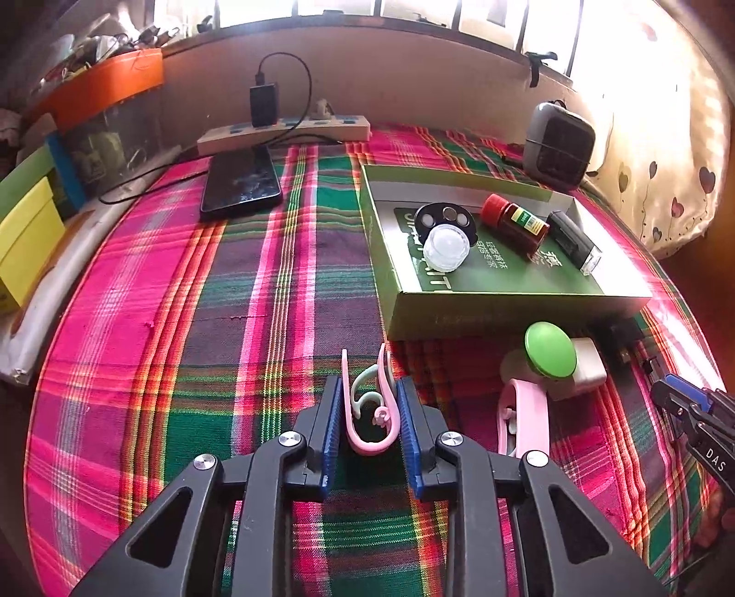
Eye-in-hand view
In terms of distance from the camera, by what margin does the red bottle near (515,223) exceed the plaid cloth near (184,322)?
A) 50mm
B) 25mm
Answer:
A
What's the distance to the point at (189,104) from the camera position?
A) 589mm
B) 1052mm
C) 329mm
Answer:
C
What depth does the camera see the green box near (506,312) at?
A) 135mm
B) 383mm
C) 80mm
D) 227mm
Answer:
A
If I'm looking through this camera, how far away is the green cap near (550,349)?
A) 116mm
B) 215mm
Answer:
A
The plaid cloth near (184,322) and the red bottle near (515,223): distance?
A) 505mm
B) 351mm
C) 244mm
D) 727mm
Answer:
C
Estimate the true distance between the point at (227,427) and the green cap near (550,349).
A) 313mm
B) 157mm
Answer:
B
Which of the two, the point at (240,398) or the point at (264,90), is further from the camera?
A) the point at (264,90)
B) the point at (240,398)
Answer:
A
